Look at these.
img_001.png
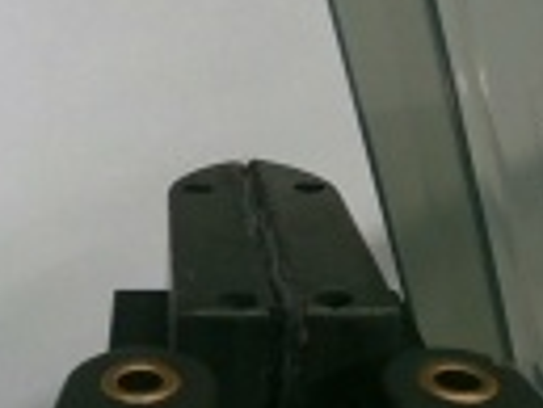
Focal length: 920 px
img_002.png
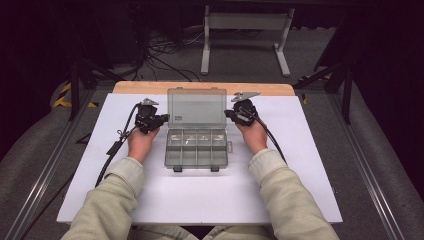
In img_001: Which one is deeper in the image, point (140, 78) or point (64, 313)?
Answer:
point (140, 78)
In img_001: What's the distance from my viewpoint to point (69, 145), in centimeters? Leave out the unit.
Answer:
16.6
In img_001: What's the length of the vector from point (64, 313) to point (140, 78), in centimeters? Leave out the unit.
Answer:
5.4
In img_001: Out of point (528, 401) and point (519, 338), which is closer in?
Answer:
point (528, 401)
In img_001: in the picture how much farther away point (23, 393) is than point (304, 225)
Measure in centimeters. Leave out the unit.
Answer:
3.5
